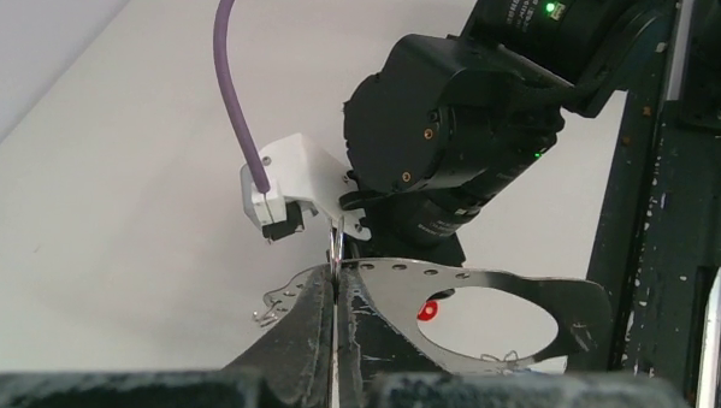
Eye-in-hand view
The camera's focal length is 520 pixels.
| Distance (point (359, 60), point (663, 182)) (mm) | 343 |
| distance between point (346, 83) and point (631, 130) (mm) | 297 |
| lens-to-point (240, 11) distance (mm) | 715 |
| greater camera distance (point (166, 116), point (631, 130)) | point (166, 116) |
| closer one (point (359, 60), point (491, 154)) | point (491, 154) |
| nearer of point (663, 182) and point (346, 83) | point (663, 182) |
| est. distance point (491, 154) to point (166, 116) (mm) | 484 |
